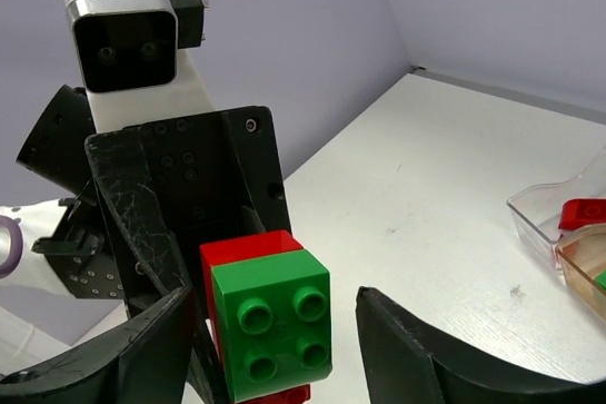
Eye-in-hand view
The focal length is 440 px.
Operator: The green lego at pixel <276, 325>: nearer than 1cm to the end effector's fingertips?
Robot: no
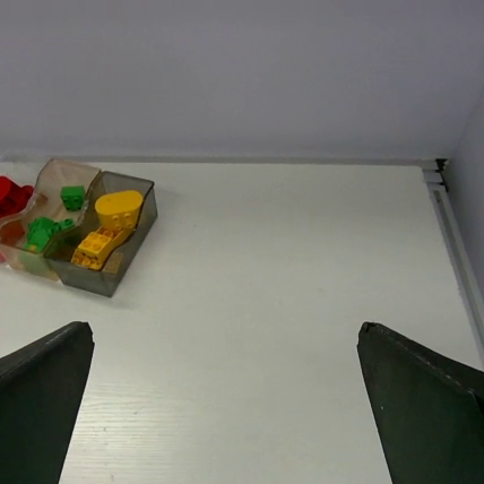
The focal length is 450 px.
Operator: The grey box at pixel <98, 279>: nearer than 63cm to the end effector's fingertips?
Robot: yes
